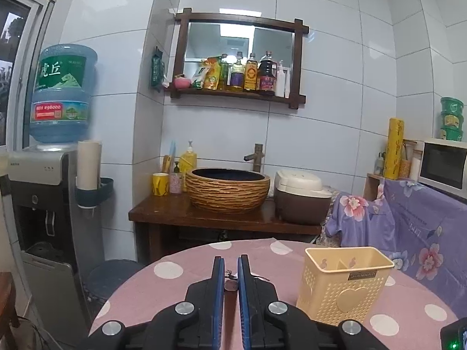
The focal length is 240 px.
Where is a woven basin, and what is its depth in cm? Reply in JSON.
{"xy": [216, 189], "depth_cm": 90.9}
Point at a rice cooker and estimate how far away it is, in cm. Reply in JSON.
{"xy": [302, 200], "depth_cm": 86.0}
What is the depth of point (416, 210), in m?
0.857
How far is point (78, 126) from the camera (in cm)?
72.8
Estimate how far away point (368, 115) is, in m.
1.237
